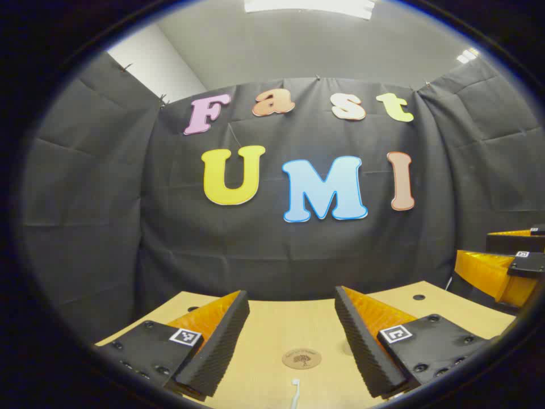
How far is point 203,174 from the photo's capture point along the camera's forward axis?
2.550 ft

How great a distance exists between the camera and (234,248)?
0.73 m

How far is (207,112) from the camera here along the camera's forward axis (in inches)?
31.95

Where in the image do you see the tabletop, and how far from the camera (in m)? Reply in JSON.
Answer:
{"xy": [279, 324], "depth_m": 0.478}

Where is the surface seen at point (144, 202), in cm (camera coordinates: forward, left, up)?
(79.5, 68.7, 1.7)

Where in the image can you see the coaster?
(301, 358)

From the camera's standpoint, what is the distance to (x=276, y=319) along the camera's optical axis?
0.51 meters

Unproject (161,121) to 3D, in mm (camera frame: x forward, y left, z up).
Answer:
(834, 681, 565)

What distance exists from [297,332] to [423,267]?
659mm

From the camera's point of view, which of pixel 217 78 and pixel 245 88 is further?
pixel 217 78

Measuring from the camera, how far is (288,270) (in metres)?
0.70

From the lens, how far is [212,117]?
808 mm

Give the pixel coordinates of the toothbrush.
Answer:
(295,392)

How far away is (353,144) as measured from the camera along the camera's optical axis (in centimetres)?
71.4

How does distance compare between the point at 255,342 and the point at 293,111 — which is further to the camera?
the point at 293,111

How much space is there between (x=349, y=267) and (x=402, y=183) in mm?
486

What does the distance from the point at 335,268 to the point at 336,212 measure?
0.27 metres

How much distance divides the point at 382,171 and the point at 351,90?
1.817 feet

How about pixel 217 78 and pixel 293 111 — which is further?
pixel 217 78

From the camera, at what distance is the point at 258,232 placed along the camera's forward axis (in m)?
0.72
